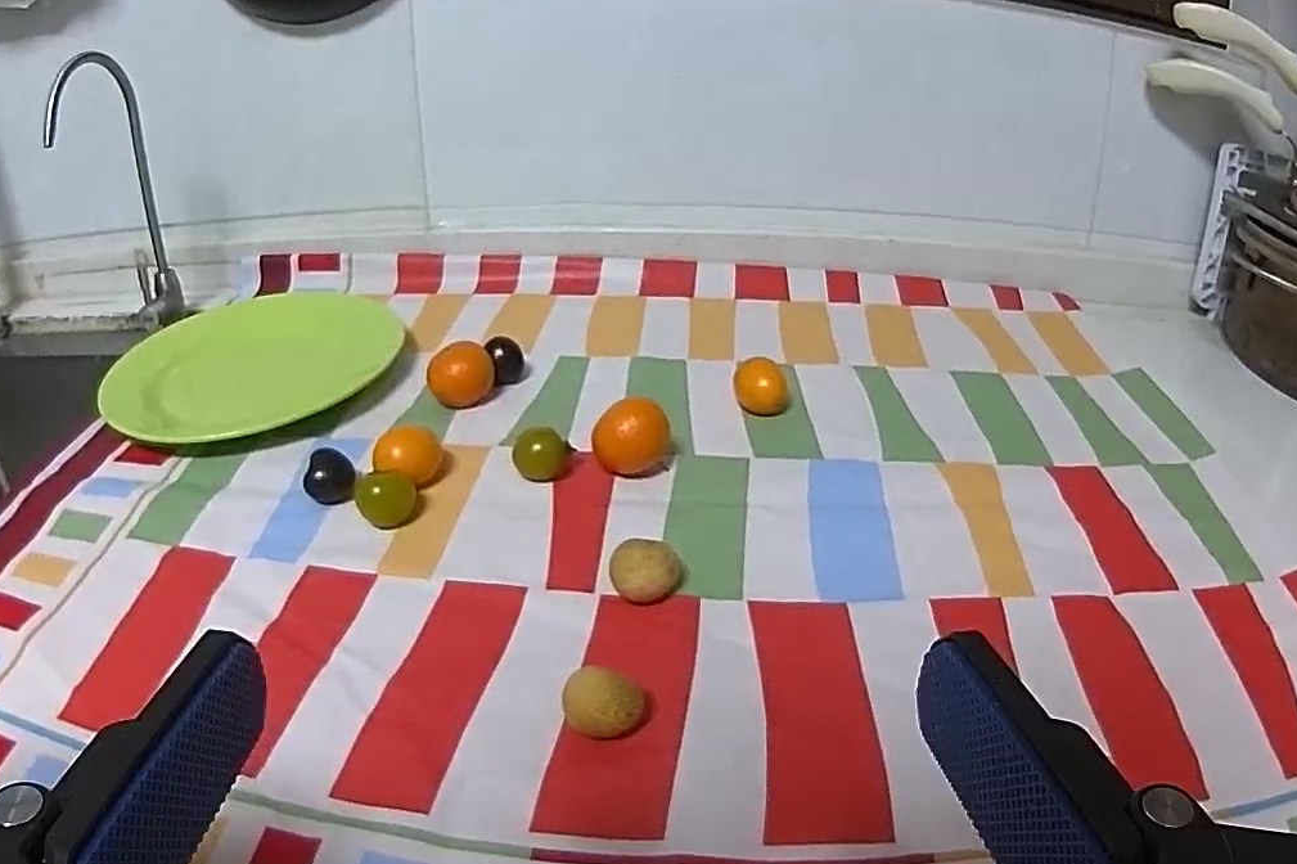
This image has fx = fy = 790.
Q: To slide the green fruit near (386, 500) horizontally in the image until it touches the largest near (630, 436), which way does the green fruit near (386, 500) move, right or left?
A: right
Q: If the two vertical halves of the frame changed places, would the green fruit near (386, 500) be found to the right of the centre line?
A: yes
